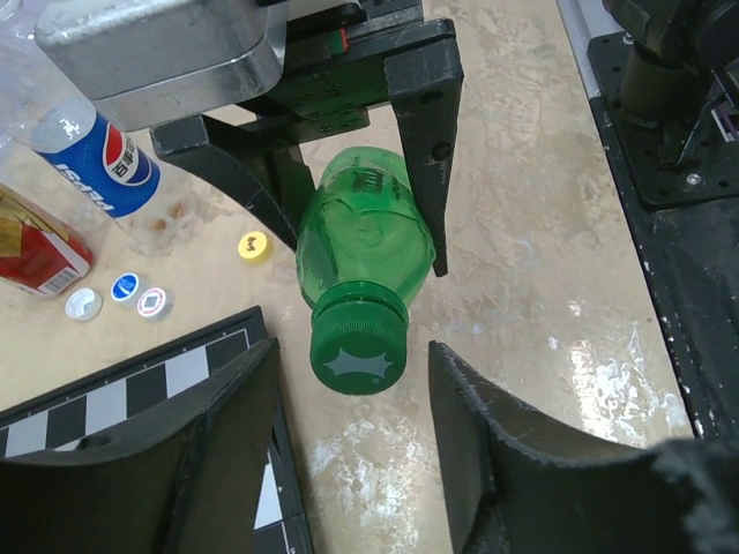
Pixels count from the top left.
need width of the white cap at 83,305 roughly 3.1 centimeters
The green bottle at 365,247 from the white cap at 83,305, distance? roughly 38.1 centimeters
What does the yellow cap at 255,247 measure across? roughly 2.8 centimeters
